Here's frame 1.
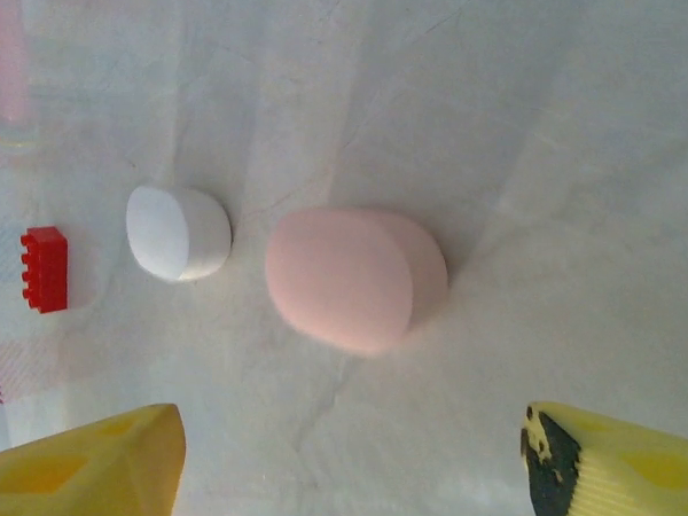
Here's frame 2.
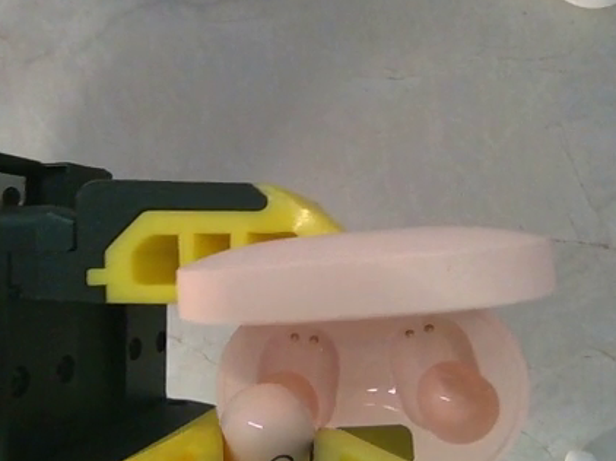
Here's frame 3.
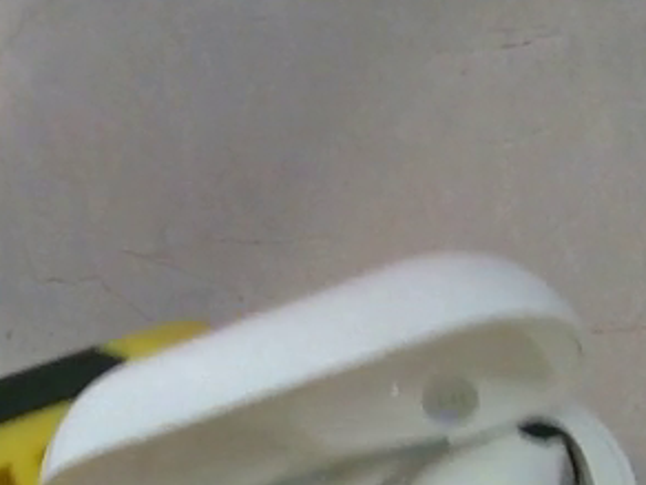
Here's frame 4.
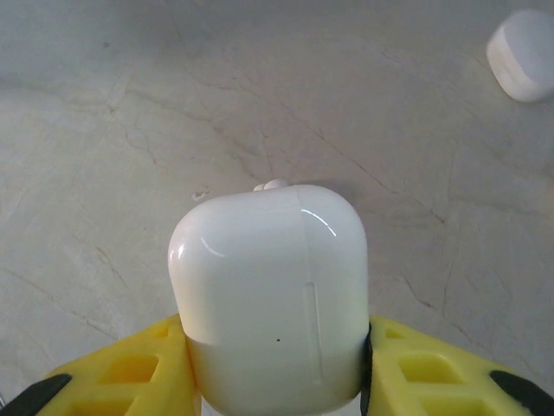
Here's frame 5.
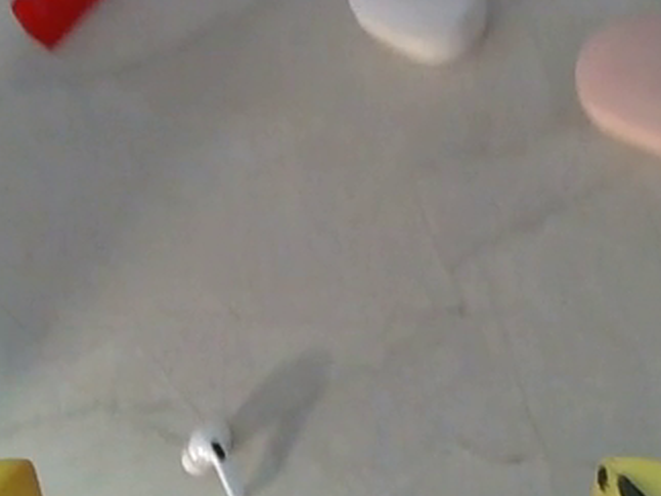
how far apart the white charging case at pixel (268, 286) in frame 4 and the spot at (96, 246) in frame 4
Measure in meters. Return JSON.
{"value_m": 0.186}

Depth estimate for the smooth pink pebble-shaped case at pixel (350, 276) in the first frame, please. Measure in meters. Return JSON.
{"value_m": 0.128}

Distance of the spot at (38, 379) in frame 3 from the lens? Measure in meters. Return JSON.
{"value_m": 0.106}

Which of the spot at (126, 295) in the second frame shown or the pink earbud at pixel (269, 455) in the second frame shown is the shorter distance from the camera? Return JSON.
{"value": "pink earbud at pixel (269, 455) in the second frame shown"}

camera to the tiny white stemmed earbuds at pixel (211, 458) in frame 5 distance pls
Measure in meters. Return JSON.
{"value_m": 0.307}

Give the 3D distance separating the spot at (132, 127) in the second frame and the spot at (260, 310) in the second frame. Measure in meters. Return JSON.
{"value_m": 0.324}

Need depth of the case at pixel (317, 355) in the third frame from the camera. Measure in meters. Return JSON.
{"value_m": 0.083}

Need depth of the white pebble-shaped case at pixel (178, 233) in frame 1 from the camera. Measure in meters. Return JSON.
{"value_m": 0.188}

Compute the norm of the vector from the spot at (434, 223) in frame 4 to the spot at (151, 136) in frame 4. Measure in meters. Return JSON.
{"value_m": 0.197}

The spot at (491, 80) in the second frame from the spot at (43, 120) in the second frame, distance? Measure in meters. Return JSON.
{"value_m": 0.309}

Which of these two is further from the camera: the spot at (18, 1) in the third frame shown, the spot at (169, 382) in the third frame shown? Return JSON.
{"value": "spot at (18, 1) in the third frame shown"}

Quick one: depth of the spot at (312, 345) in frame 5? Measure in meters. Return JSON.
{"value_m": 0.318}

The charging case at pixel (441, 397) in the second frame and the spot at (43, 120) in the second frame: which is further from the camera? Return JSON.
{"value": "spot at (43, 120) in the second frame"}

